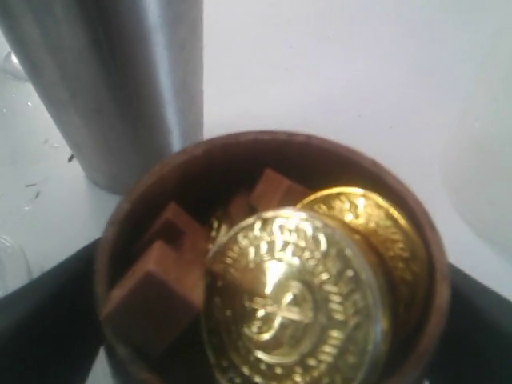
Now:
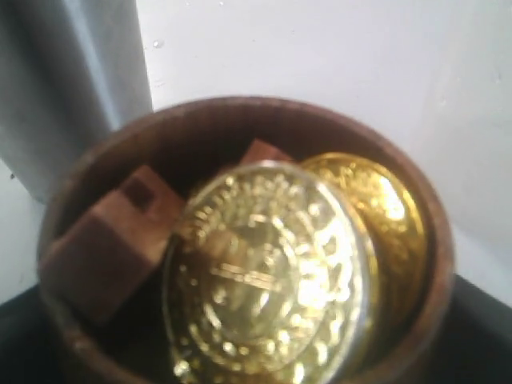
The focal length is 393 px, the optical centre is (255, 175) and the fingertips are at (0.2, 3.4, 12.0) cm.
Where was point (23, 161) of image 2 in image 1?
[90, 148]
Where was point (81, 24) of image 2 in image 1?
[159, 36]
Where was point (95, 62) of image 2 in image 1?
[166, 68]
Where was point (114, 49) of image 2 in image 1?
[182, 57]
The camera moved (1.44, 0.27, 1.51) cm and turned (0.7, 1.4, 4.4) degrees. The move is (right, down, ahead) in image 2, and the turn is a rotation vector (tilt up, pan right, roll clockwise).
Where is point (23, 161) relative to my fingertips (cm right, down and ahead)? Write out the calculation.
Same point in image 1: (90, 148)
Lens distortion: small
With the camera's turn undone = (90, 148) rotated by (-0.7, -1.4, -4.4) degrees = (77, 166)
Shift in x = 77 - 23 = 54 px
Pixels from centre = 77 - 255 = -178 px
Depth = (focal length * move right - pixels from centre * move ahead) / shift = (393 * 1.44 - (-178) * 1.51) / 54 = (565.92 - (-268.78)) / 54 = 834.7 / 54 = 15.5 cm
Right of the camera ≈ -9.0 cm
Down from the camera ≈ -0.5 cm
Offset = (right, down, depth) - fingertips = (-9.0, -0.5, 15.5) - (0.2, 3.4, 12.0) = (-9.2, -3.9, 3.5) cm
Would closing now pinch that exact spot? no
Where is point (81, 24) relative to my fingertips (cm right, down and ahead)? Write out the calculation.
Same point in image 1: (159, 36)
Lens distortion: small
With the camera's turn undone = (159, 36) rotated by (-0.7, -1.4, -4.4) degrees = (139, 49)
Shift in x = 139 - 81 = 58 px
Pixels from centre = 139 - 255 = -116 px
Depth = (focal length * move right - pixels from centre * move ahead) / shift = (393 * 1.44 - (-116) * 1.51) / 58 = (565.92 - (-175.16)) / 58 = 741.08 / 58 = 12.8 cm
Right of the camera = (x - centre x) * depth / focal length = (81 - 255) * 12.8 / 393 = -5.7 cm
Down from the camera = (y - centre y) * depth / focal length = (24 - 175) * 12.8 / 393 = -4.9 cm
Offset = (right, down, depth) - fingertips = (-5.7, -4.9, 12.8) - (0.2, 3.4, 12.0) = (-5.9, -8.3, 0.8) cm
Would closing now pinch that exact spot? no
